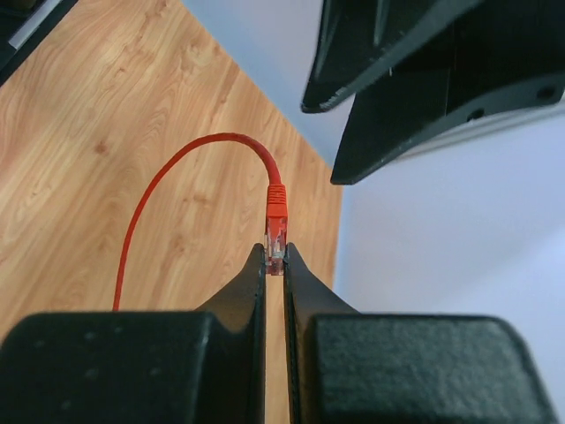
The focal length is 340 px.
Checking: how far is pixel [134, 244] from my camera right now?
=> About 17.8 in
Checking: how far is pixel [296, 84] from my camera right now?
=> About 31.2 in
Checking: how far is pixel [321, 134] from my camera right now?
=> About 36.4 in
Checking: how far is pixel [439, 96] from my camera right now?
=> About 6.8 in
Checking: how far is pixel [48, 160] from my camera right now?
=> About 15.4 in
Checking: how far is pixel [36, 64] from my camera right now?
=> About 15.8 in
